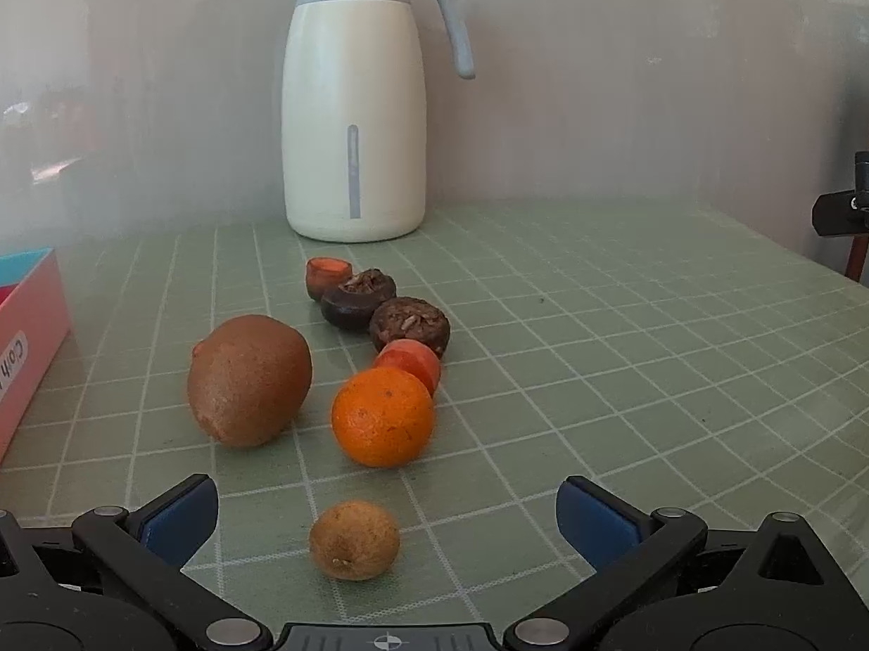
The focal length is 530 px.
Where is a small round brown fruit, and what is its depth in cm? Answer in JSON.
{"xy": [354, 538], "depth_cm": 14.7}
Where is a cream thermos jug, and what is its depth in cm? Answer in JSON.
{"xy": [354, 104], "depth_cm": 37.8}
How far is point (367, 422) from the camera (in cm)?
18.6
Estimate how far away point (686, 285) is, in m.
0.365
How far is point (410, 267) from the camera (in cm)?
38.8
